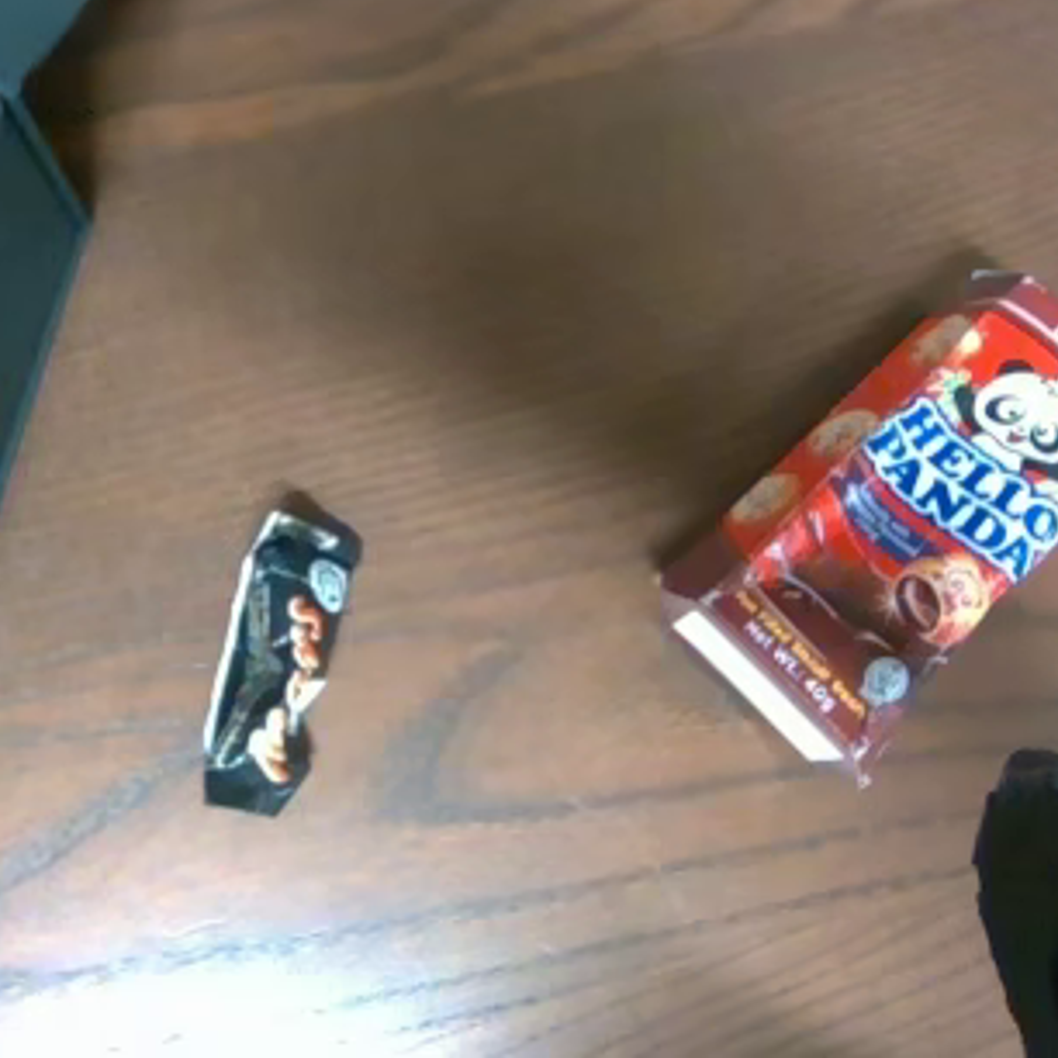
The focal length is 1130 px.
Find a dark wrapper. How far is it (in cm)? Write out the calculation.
Location: (295, 572)
Endpoints: (243, 807), (310, 517)
Span in pixels = √((310 - 243)² + (807 - 517)²) = 298 px
True span ≈ 8.2 cm
Distance = focal length × true span / span in pixels = 1130 × 8.2 / 298 = 31.1 cm
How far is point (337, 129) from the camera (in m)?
0.37
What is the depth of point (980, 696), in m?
0.34
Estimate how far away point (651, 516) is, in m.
0.35
